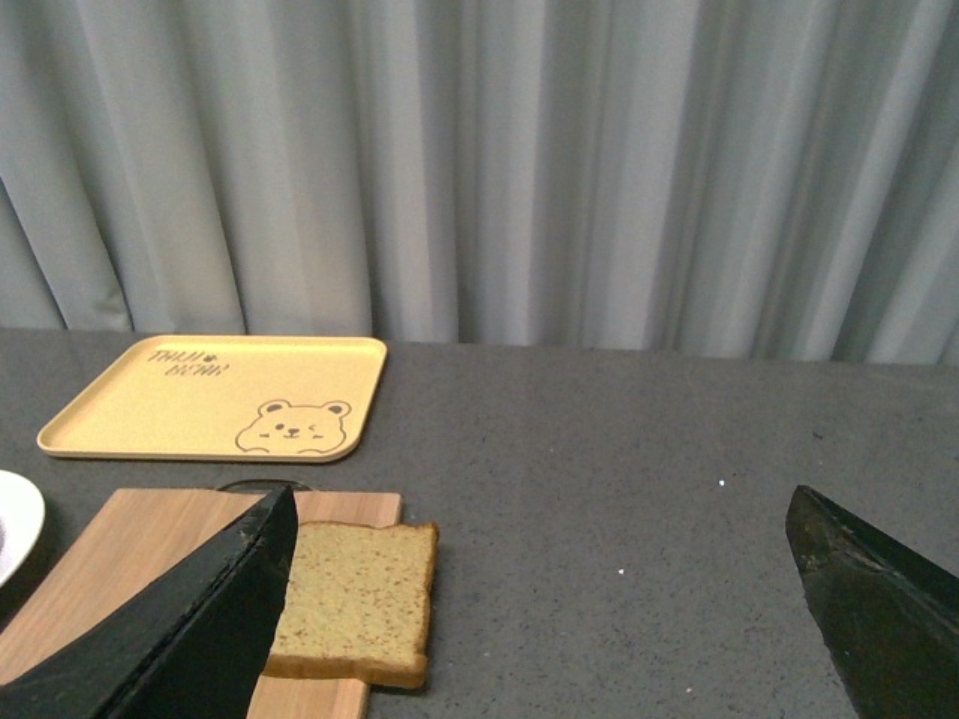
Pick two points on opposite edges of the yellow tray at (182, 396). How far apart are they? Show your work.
Physical span ≈ 31.1 cm
Edges: (79, 394), (370, 401)
Span in pixels = √((370 − 79)² + (401 − 394)²) = 291 px
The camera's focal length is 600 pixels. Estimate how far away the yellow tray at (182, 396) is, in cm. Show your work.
Distance = focal length × physical span ÷ span in pixels = 600 × 31.1 ÷ 291 = 64.1 cm
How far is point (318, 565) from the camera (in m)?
0.41
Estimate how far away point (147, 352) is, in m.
0.73
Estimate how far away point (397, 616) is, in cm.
37.6
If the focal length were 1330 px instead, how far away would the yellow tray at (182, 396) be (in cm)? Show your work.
Distance = focal length × physical span ÷ span in pixels = 1330 × 31.1 ÷ 291 = 142.1 cm
